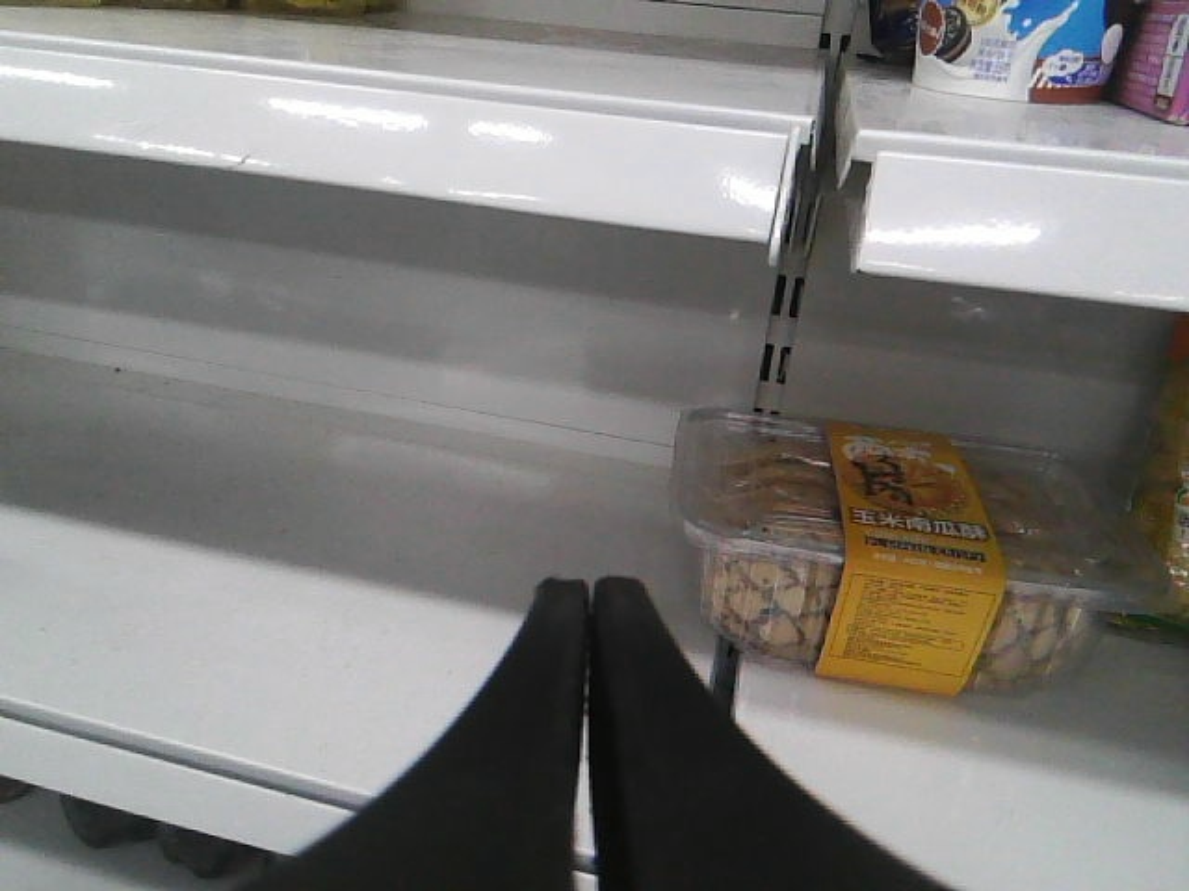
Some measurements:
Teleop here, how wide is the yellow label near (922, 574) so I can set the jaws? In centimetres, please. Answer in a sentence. In reality, the yellow label near (922, 574) is 7.3cm wide.
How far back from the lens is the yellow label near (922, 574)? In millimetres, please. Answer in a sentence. In this image, the depth of the yellow label near (922, 574) is roughly 435mm.
